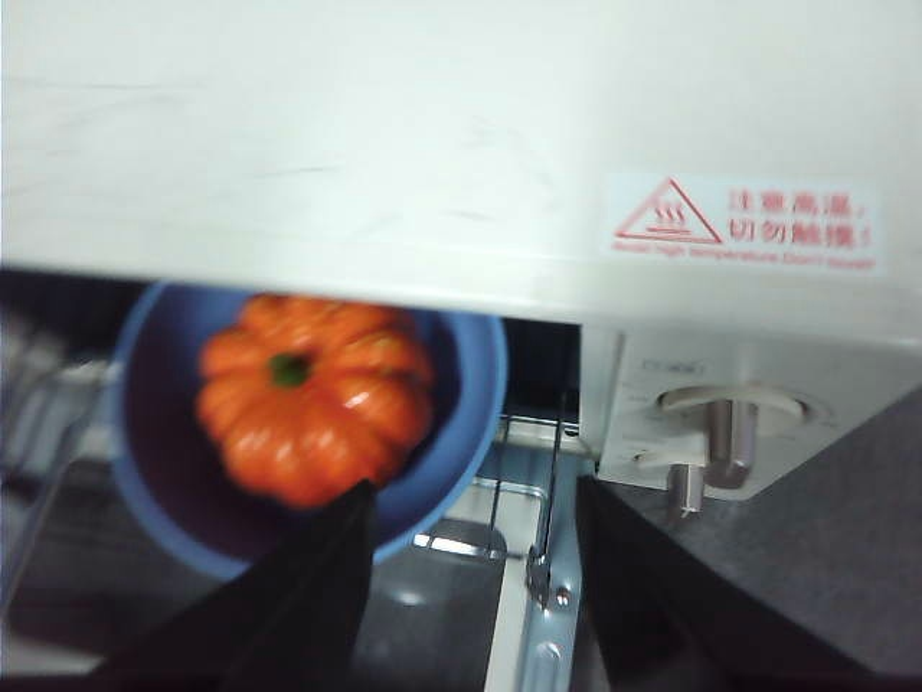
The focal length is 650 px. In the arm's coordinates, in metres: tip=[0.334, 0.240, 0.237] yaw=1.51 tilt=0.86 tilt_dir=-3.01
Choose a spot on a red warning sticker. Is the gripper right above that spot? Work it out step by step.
Red warning sticker: at (772, 224)
Spot straight below the gripper: (558, 594)
Gap right in the picture ≈ 0.062 m
Gap up in the picture ≈ 0.054 m
Picture right, in the arm's axes = (cos(yaw), sin(yaw)) = (cos(1.51), sin(1.51)) = (0.061, 0.998)
Picture up, in the arm's axes = (-sin(yaw), cos(yaw)) = (-0.998, 0.061)
Move = gap right × picture right + gap up × picture up = 0.062 × (0.061, 0.998) + 0.054 × (-0.998, 0.061) = (-0.050, 0.065) m
Target = tip + move = (0.334, 0.240) + (-0.050, 0.065) = (0.284, 0.305) m
Length of the move = √((-0.050)² + 0.065²) = 0.082 m
Lined up (within 0.02 m)? 0.082 ≥ 0.02, so no
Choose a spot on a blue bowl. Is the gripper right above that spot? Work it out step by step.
Blue bowl: at (216, 526)
Spot straight below the gripper: (558, 594)
Gap right in the picture ≈ -0.102 m
Gap up in the picture ≈ 0.013 m
Picture right, in the arm's axes = (cos(yaw), sin(yaw)) = (cos(1.51), sin(1.51)) = (0.061, 0.998)
Picture up, in the arm's axes = (-sin(yaw), cos(yaw)) = (-0.998, 0.061)
Move = gap right × picture right + gap up × picture up = -0.102 × (0.061, 0.998) + 0.013 × (-0.998, 0.061) = (-0.019, -0.101) m
Target = tip + move = (0.334, 0.240) + (-0.019, -0.101) = (0.315, 0.139) m
Length of the move = √((-0.019)² + (-0.101)²) = 0.103 m
Lined up (within 0.02 m)? 0.103 ≥ 0.02, so no
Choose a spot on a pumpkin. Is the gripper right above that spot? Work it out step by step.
Pumpkin: at (314, 404)
Spot straight below the gripper: (558, 594)
Gap right in the picture ≈ -0.065 m
Gap up in the picture ≈ 0.046 m
Picture right, in the arm's axes = (cos(yaw), sin(yaw)) = (cos(1.51), sin(1.51)) = (0.061, 0.998)
Picture up, in the arm's axes = (-sin(yaw), cos(yaw)) = (-0.998, 0.061)
Move = gap right × picture right + gap up × picture up = -0.065 × (0.061, 0.998) + 0.046 × (-0.998, 0.061) = (-0.050, -0.062) m
Target = tip + move = (0.334, 0.240) + (-0.050, -0.062) = (0.284, 0.178) m
Length of the move = √((-0.050)² + (-0.062)²) = 0.080 m
Lined up (within 0.02 m)? 0.080 ≥ 0.02, so no
